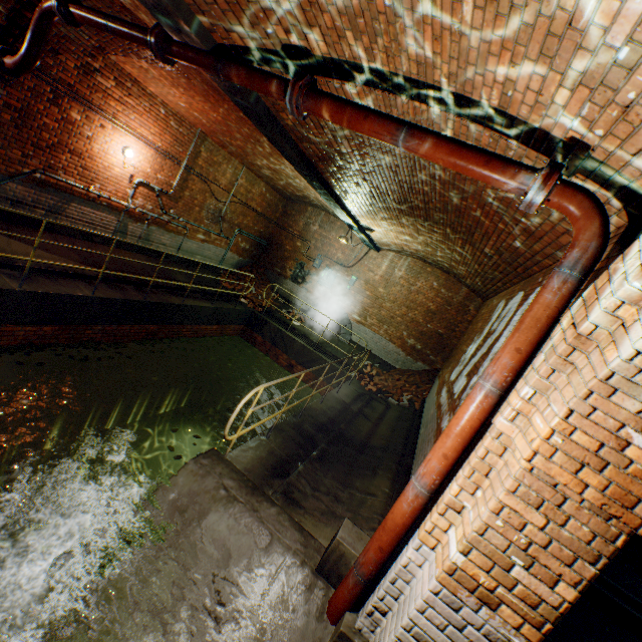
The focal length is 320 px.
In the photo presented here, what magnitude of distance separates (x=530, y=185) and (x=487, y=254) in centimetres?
440

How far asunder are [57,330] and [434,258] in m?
10.1

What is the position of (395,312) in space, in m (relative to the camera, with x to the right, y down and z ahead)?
(2.97, -0.34, 12.74)

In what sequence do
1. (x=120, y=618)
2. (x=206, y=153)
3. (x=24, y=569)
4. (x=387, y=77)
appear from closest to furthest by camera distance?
(x=120, y=618), (x=387, y=77), (x=24, y=569), (x=206, y=153)

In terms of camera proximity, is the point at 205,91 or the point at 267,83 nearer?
the point at 267,83

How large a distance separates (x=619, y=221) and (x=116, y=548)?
5.17 m

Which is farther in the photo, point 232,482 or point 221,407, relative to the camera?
point 221,407

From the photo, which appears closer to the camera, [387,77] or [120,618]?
[120,618]

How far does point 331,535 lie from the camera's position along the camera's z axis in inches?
147

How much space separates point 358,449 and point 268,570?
3.30 metres

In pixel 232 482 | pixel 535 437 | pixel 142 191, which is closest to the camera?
pixel 535 437

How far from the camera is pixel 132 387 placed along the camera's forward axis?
922 centimetres

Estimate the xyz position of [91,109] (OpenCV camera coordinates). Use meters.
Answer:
(-4.93, -4.54, 6.90)

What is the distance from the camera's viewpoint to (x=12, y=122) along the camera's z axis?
6055 millimetres

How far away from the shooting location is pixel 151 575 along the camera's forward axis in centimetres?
273

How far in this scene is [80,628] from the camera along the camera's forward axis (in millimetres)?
2412

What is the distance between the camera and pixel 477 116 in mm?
2916

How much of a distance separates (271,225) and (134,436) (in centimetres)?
1101

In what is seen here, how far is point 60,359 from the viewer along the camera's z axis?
6.90 m

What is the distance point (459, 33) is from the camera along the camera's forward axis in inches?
87.9

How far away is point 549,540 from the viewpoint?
6.70 ft

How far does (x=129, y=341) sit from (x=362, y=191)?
679 cm

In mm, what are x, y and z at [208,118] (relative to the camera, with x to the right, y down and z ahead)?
(-2909, -5210, 8273)
